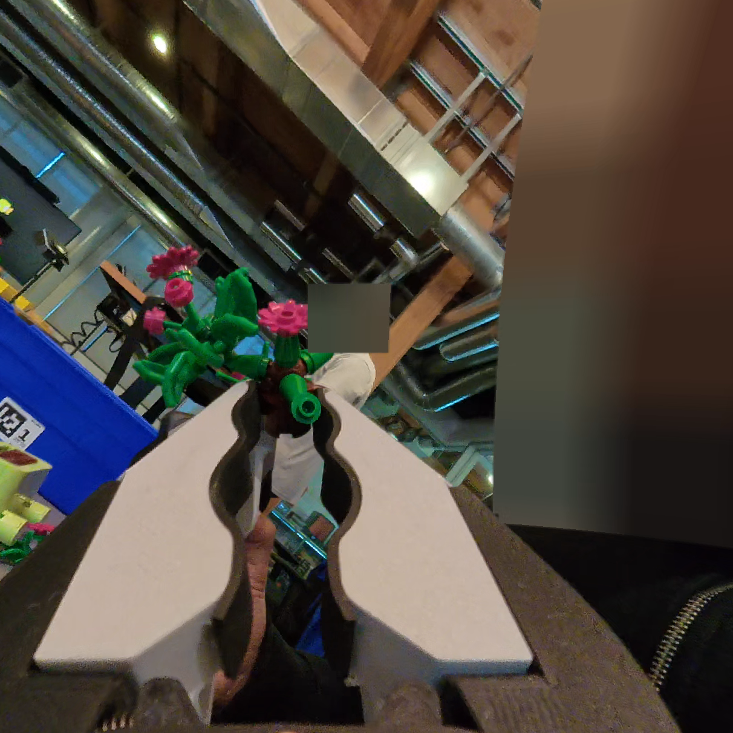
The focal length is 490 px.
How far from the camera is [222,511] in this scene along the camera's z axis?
0.083 m

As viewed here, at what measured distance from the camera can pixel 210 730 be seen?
4.6cm

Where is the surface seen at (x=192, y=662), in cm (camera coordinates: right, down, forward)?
(-2.4, 4.1, 5.9)

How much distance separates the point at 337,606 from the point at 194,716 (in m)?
0.025

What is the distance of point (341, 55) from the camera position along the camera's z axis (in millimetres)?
2847

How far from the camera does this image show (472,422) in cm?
475.6

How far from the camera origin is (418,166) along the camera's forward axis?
290.3 centimetres

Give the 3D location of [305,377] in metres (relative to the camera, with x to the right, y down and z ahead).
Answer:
(-0.018, 0.004, 0.135)

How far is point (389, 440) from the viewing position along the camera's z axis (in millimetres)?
108

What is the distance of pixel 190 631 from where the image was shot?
60 mm

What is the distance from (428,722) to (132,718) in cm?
3.7

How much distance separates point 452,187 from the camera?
9.681 ft

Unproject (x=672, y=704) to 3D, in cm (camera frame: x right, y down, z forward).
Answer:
(12.7, 14.5, 20.9)

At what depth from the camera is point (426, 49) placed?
3.297m
